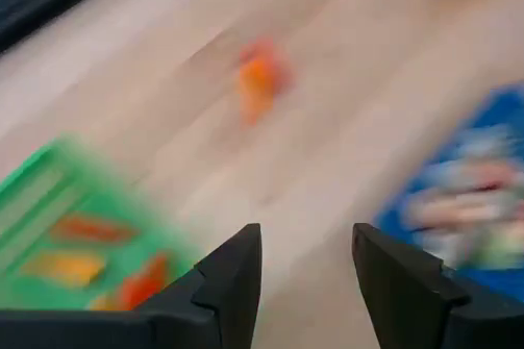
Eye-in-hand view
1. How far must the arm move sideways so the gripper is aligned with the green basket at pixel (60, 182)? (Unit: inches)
6 left
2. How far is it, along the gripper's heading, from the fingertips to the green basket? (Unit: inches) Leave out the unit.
4
